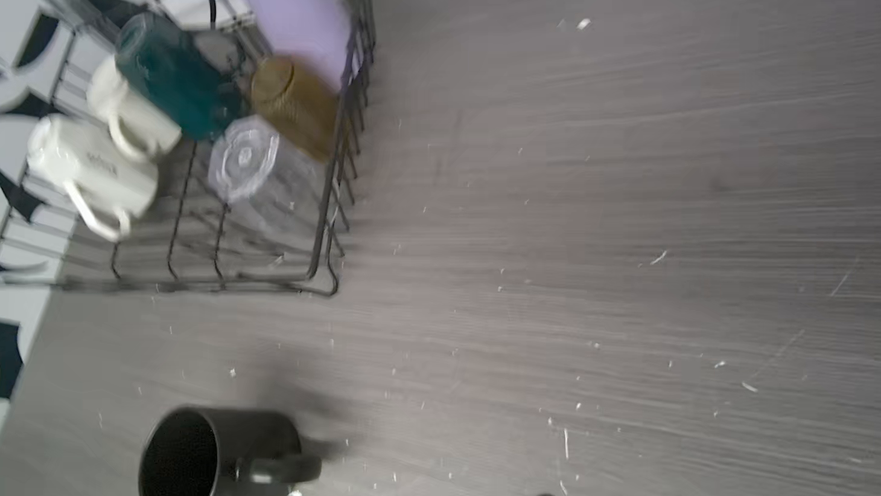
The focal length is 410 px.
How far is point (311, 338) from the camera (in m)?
0.39
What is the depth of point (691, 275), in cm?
27.0
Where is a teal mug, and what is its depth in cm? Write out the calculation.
Position in the image: (174, 80)
Endpoints: (151, 102), (201, 52)
Span in pixels = √((201 - 151)² + (102 - 52)²) = 71 px
Actual span ≈ 7.1 cm
Depth = focal length × actual span / span in pixels = 410 × 7.1 / 71 = 41.0 cm
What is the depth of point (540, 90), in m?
0.36
